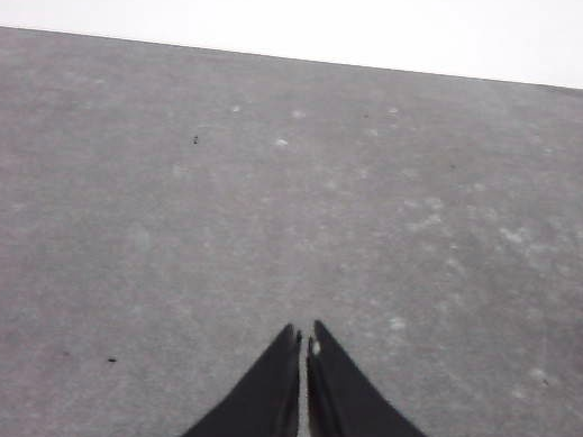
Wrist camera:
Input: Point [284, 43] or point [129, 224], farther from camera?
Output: point [284, 43]
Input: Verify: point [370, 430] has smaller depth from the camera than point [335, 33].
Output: yes
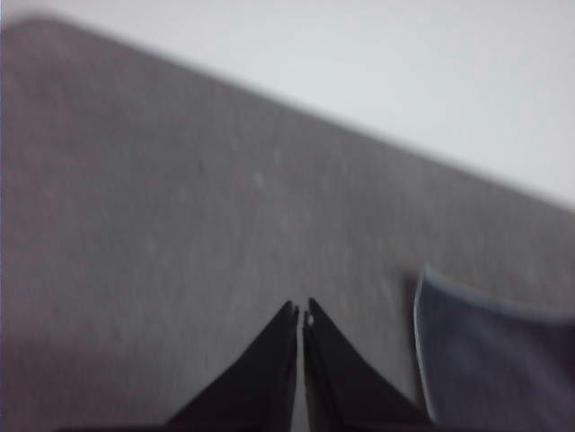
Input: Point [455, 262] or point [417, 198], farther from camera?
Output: point [417, 198]
